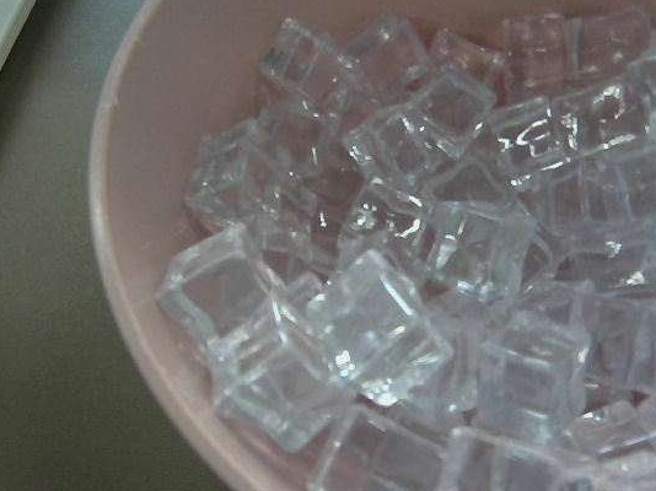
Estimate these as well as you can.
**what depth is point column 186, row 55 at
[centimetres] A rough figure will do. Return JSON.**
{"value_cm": 17}

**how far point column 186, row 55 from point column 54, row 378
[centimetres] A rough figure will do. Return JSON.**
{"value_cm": 12}

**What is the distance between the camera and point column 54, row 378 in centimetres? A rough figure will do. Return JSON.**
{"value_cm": 20}

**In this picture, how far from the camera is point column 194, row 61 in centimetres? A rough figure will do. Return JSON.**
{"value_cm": 17}

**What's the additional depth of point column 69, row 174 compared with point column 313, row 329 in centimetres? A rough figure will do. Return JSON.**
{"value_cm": 12}

